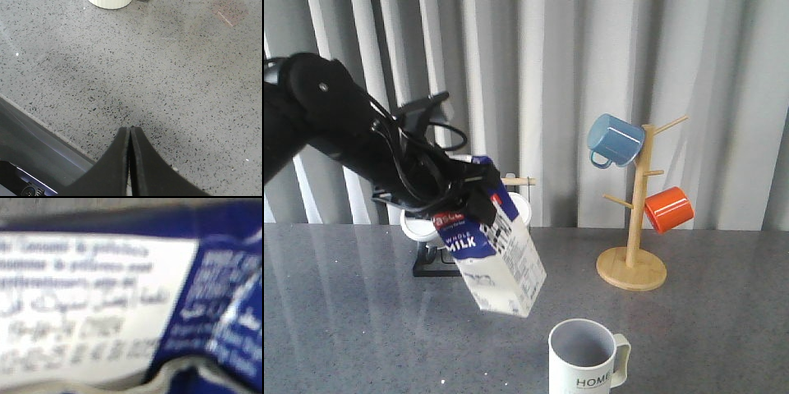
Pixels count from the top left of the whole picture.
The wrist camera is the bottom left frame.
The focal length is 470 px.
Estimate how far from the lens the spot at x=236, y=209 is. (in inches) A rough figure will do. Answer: Somewhere near 3 in.
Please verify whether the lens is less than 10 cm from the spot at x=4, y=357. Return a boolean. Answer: True
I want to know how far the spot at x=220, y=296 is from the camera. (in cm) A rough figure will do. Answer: It's 7 cm away.
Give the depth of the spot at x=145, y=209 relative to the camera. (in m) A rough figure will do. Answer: 0.07 m, roughly.
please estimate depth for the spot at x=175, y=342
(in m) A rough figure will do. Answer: Approximately 0.07 m.
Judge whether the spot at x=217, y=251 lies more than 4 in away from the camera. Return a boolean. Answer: False
